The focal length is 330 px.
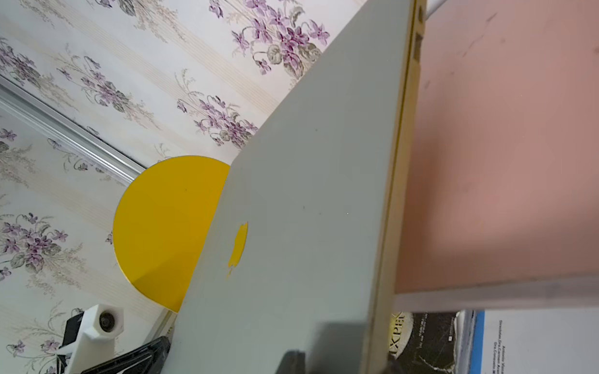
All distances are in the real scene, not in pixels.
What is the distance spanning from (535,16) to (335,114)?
0.084m

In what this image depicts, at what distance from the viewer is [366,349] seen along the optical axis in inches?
2.99

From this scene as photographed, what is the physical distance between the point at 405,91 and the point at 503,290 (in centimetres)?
6.0

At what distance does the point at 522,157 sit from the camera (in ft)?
0.279

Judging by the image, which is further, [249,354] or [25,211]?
[25,211]

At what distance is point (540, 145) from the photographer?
0.269 feet

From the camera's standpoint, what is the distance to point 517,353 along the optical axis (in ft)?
0.855

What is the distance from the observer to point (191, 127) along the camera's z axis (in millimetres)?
581

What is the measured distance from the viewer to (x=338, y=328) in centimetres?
8.7

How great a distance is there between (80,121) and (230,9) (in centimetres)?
50.7

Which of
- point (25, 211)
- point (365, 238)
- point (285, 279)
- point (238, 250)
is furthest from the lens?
point (25, 211)

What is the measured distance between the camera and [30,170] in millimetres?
699

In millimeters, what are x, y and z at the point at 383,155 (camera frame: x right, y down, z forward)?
(26, -9, 96)

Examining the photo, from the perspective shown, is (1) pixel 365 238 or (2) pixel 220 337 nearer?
(1) pixel 365 238

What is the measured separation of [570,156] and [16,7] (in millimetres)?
690

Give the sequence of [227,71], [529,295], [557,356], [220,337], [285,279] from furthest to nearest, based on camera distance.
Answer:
[227,71]
[557,356]
[220,337]
[285,279]
[529,295]

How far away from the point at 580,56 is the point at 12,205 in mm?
856

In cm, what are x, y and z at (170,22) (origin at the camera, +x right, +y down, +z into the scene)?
(-15.8, -19.1, 42.1)

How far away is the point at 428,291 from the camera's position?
89 mm

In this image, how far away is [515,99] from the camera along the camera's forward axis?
100mm

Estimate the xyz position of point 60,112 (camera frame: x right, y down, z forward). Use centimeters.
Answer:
(-48.0, -14.2, 71.3)

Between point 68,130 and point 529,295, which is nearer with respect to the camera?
point 529,295

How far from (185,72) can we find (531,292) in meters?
0.496
